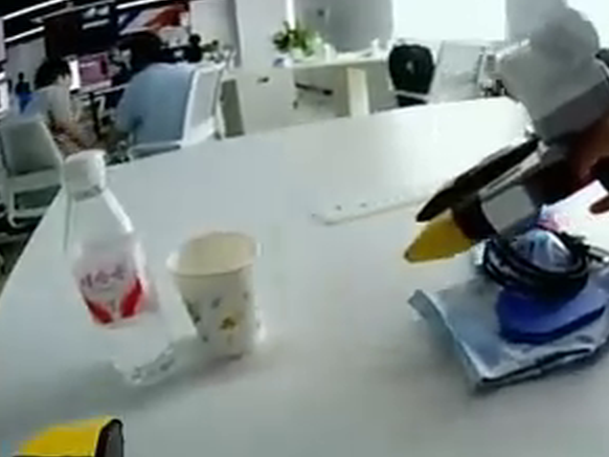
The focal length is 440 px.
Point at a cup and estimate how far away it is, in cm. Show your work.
Pixel: (229, 332)
Edges: (211, 233), (217, 355)
Span in pixels = sqrt((217 - 211)**2 + (355 - 233)**2) = 122 px
Real span ~ 9.6 cm
Depth = focal length * real span / span in pixels = 440 * 9.6 / 122 = 34.6 cm
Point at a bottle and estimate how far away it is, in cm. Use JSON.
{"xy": [103, 252], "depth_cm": 25.5}
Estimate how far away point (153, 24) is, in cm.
515.0
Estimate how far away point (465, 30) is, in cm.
355.1
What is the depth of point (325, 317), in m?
0.374
